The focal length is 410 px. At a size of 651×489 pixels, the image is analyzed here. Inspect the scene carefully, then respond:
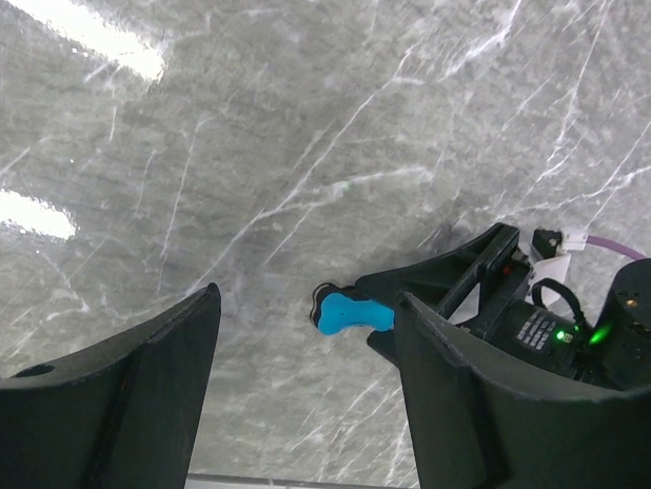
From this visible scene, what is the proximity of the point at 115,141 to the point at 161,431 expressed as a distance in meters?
0.206

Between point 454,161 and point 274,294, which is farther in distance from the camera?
point 454,161

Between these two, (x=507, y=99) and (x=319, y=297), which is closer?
(x=319, y=297)

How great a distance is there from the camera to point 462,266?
0.305 meters

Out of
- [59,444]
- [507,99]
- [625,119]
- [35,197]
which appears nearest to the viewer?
[59,444]

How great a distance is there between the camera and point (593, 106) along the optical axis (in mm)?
422

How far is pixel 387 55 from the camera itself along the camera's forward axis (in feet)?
1.013

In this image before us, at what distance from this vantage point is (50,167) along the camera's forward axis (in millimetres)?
237

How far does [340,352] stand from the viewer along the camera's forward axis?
368mm

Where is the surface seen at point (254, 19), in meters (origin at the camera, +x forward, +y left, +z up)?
(0.263, 0.045, 0.144)

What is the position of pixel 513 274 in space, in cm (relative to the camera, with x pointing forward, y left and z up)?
(30.0, -13.7, -2.2)

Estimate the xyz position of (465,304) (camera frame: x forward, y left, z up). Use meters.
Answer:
(0.282, -0.095, -0.041)

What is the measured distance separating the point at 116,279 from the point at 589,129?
0.465 metres

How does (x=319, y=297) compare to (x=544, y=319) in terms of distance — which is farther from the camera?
(x=319, y=297)

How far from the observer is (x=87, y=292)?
265mm

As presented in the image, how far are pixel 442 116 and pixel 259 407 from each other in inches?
11.40

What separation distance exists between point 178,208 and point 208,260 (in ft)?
0.141

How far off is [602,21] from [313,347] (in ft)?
1.343

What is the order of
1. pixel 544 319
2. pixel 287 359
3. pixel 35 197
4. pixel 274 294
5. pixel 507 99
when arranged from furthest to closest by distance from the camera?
pixel 507 99 → pixel 287 359 → pixel 274 294 → pixel 544 319 → pixel 35 197

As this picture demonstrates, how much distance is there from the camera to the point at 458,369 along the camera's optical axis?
3.10 inches

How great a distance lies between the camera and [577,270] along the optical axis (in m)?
0.489

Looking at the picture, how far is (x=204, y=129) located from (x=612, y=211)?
18.63 inches

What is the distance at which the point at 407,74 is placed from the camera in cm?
32.0
